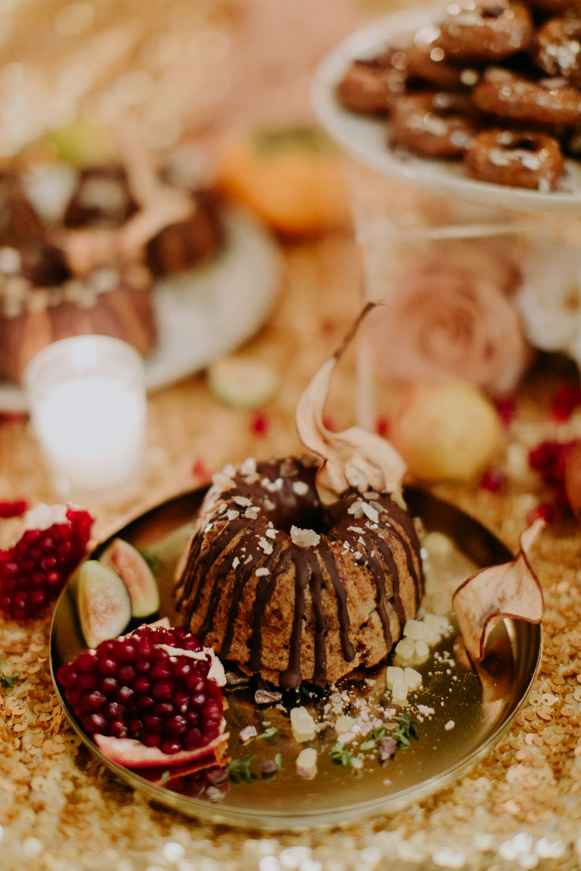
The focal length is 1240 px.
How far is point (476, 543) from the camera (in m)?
0.518
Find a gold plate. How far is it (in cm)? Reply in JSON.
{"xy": [340, 784], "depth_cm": 43.0}
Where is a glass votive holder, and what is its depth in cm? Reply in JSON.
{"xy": [89, 415], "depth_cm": 58.4}
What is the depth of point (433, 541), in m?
0.524
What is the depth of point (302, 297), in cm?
77.6
